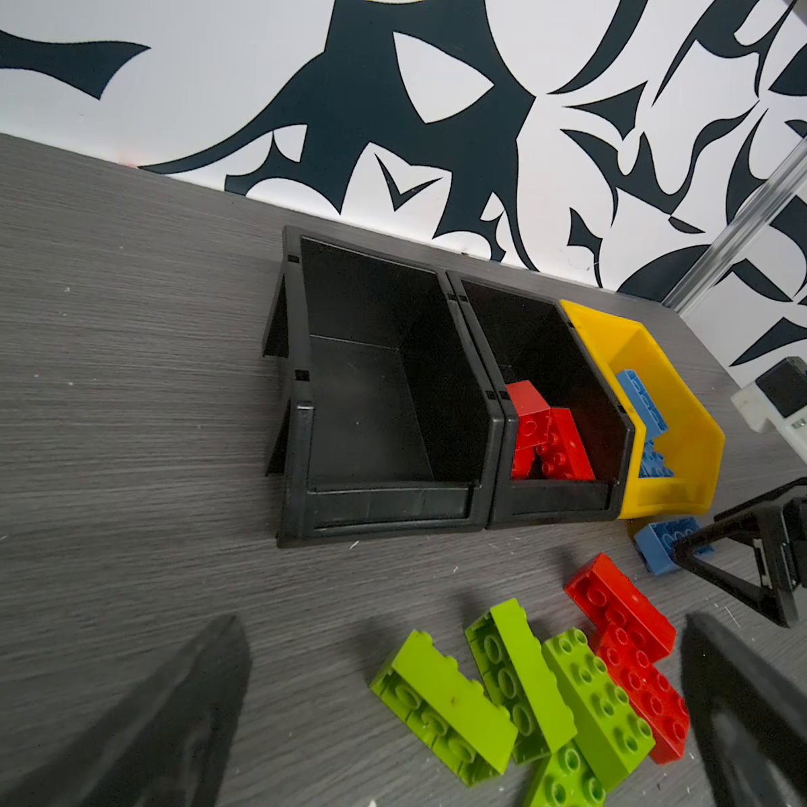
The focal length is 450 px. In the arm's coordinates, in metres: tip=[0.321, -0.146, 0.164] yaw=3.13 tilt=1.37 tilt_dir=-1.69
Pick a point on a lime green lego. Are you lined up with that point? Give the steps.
Lime green lego: at (444, 707)
Going straight down, the gripper lands at: (288, 805)
Offset right in the picture ~ 0.054 m
Offset up in the picture ~ 0.029 m
Picture right, in the arm's axes = (cos(yaw), sin(yaw)) = (cos(3.13), sin(3.13)) = (-1.000, 0.012)
Picture up, in the arm's axes = (-sin(yaw), cos(yaw)) = (-0.012, -1.000)
Move = offset right * picture right + offset up * picture up = 0.054 * (-1.000, 0.012) + 0.029 * (-0.012, -1.000) = (-0.054, -0.028) m
Goal = tip + move = (0.321, -0.146) + (-0.054, -0.028) = (0.267, -0.174) m
Length of the move = sqrt((-0.054)**2 + (-0.028)**2) = 0.061 m
Lined up (within 0.02 m)? 0.061 >= 0.02, so no
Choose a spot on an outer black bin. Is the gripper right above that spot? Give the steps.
Outer black bin: at (386, 446)
Going straight down, the gripper lands at: (288, 805)
Offset right in the picture ~ 0.017 m
Offset up in the picture ~ 0.180 m
Picture right, in the arm's axes = (cos(yaw), sin(yaw)) = (cos(3.13), sin(3.13)) = (-1.000, 0.012)
Picture up, in the arm's axes = (-sin(yaw), cos(yaw)) = (-0.012, -1.000)
Move = offset right * picture right + offset up * picture up = 0.017 * (-1.000, 0.012) + 0.180 * (-0.012, -1.000) = (-0.019, -0.180) m
Goal = tip + move = (0.321, -0.146) + (-0.019, -0.180) = (0.302, -0.326) m
Length of the move = sqrt((-0.019)**2 + (-0.180)**2) = 0.181 m
Lined up (within 0.02 m)? 0.181 >= 0.02, so no
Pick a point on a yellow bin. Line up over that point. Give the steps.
Yellow bin: at (619, 343)
Going straight down, the gripper lands at: (288, 805)
Offset right in the picture ~ 0.237 m
Offset up in the picture ~ 0.355 m
Picture right, in the arm's axes = (cos(yaw), sin(yaw)) = (cos(3.13), sin(3.13)) = (-1.000, 0.012)
Picture up, in the arm's axes = (-sin(yaw), cos(yaw)) = (-0.012, -1.000)
Move = offset right * picture right + offset up * picture up = 0.237 * (-1.000, 0.012) + 0.355 * (-0.012, -1.000) = (-0.241, -0.352) m
Goal = tip + move = (0.321, -0.146) + (-0.241, -0.352) = (0.080, -0.498) m
Length of the move = sqrt((-0.241)**2 + (-0.352)**2) = 0.427 m
Lined up before the move (within 0.02 m)? 0.427 >= 0.02, so no
